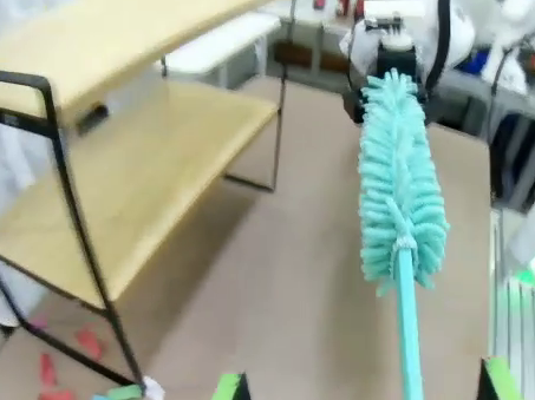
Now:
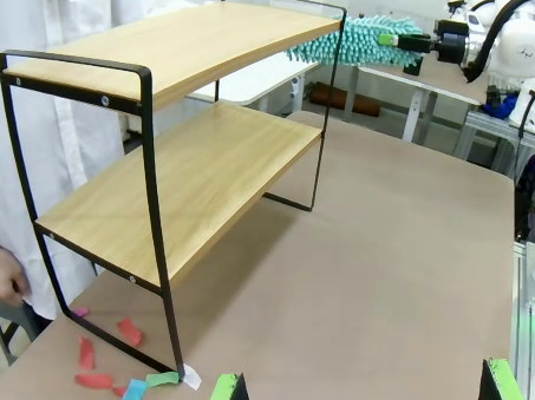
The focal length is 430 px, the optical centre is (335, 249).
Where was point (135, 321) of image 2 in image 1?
[93, 330]
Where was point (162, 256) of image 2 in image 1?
[99, 279]
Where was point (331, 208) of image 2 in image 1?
[293, 186]
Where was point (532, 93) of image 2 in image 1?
[504, 49]
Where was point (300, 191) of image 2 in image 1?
[261, 171]
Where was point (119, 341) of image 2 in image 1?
[79, 354]
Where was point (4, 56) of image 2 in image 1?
out of view
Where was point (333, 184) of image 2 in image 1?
[297, 160]
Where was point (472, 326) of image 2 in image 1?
[448, 312]
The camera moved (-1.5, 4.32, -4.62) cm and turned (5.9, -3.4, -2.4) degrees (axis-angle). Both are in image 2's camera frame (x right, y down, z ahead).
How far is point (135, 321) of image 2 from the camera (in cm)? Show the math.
Same point in image 1: (93, 330)
Lens distortion: too large to triangulate
Depth by eye ≈ 53.0 cm
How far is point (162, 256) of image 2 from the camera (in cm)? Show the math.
Same point in image 1: (99, 279)
Lens distortion: too large to triangulate
Depth by eye ≈ 34.7 cm
